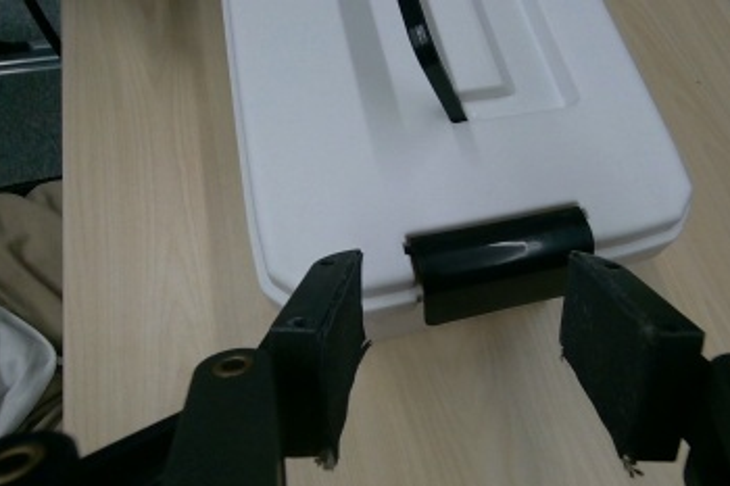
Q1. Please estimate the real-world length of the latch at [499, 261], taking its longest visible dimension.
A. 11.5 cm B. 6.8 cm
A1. B

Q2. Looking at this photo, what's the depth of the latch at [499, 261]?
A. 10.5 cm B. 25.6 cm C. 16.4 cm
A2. C

